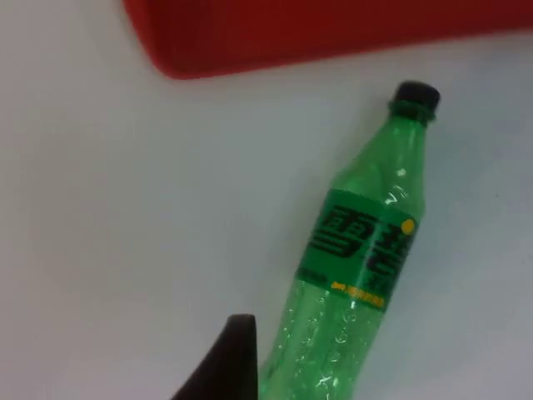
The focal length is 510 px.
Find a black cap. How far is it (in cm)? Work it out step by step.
Location: (411, 91)
Opposite edges: (397, 88), (439, 101)
Apparent size = sqrt((439 - 397)^2 + (101 - 88)^2) = 44 px
Real size: about 2.7 cm
Depth = focal length * real size / apparent size = 510 * 2.7 / 44 = 31.3 cm
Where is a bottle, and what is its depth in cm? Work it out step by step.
Location: (372, 210)
Opposite edges: (313, 230), (402, 264)
Apparent size = sqrt((402 - 313)^2 + (264 - 230)^2) = 95 px
Real size: about 5.6 cm
Depth = focal length * real size / apparent size = 510 * 5.6 / 95 = 30.1 cm
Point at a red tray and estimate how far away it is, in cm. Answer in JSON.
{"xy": [191, 37], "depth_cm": 37.8}
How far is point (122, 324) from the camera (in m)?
0.355
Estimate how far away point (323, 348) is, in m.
0.297
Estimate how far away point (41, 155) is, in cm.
37.4
